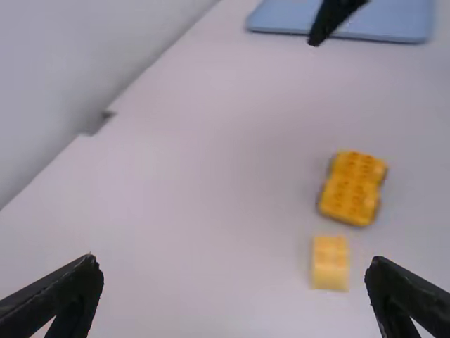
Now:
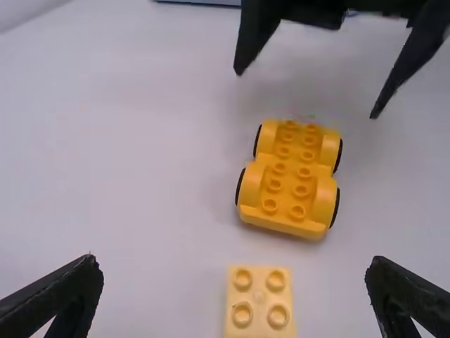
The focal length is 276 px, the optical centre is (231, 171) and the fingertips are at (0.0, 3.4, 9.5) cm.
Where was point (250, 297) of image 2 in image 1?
[326, 250]
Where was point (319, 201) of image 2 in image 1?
[365, 206]
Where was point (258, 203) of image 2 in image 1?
[331, 204]
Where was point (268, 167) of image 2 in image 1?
[338, 183]
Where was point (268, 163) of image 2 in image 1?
[339, 181]
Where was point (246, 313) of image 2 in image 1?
[323, 256]
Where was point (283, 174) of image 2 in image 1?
[347, 188]
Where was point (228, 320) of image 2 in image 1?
[314, 259]
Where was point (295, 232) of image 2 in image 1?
[351, 222]
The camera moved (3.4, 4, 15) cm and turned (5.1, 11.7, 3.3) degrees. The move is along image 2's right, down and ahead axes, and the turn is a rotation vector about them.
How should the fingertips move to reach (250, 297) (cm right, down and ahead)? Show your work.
Match in image 1: (326, 250)
Lens distortion: small
Corrected for the turn = (326, 250) rotated by (-5.1, -11.7, -3.3) degrees = (273, 269)
Parallax in y = 269 - 297 = -28 px
Pixels from centre = 269 - 171 = 98 px
Depth = (focal length * move down - pixels from centre * move ahead) / parallax = (276 * 4 - 98 * 15) / (-28) = (1104 - 1470) / (-28) = -366 / (-28) = 13.1 cm
Right of the camera = (x - centre x) * depth / focal length = (250 - 231) * 13.1 / 276 = 0.9 cm
Down from the camera = (y - centre y) * depth / focal length = (297 - 171) * 13.1 / 276 = 6.0 cm
Offset = (right, down, depth) - fingertips = (0.9, 6.0, 13.1) - (0.0, 3.4, 9.5) = (0.9, 2.6, 3.6) cm
Would closing now pinch that exact spot? no
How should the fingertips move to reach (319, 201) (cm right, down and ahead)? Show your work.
Match in image 1: (365, 206)
Lens distortion: small
Corrected for the turn = (365, 206) rotated by (-5.1, -11.7, -3.3) degrees = (304, 222)
Parallax in y = 222 - 201 = 21 px
Pixels from centre = 222 - 171 = 51 px
Depth = (focal length * move down - pixels from centre * move ahead) / parallax = (276 * 4 - 51 * 15) / 21 = (1104 - 765) / 21 = 339 / 21 = 16.1 cm
Right of the camera = (x - centre x) * depth / focal length = (319 - 231) * 16.1 / 276 = 5.1 cm
Down from the camera = (y - centre y) * depth / focal length = (201 - 171) * 16.1 / 276 = 1.8 cm
Offset = (right, down, depth) - fingertips = (5.1, 1.8, 16.1) - (0.0, 3.4, 9.5) = (5.1, -1.6, 6.6) cm
Would closing now pinch that exact spot? no
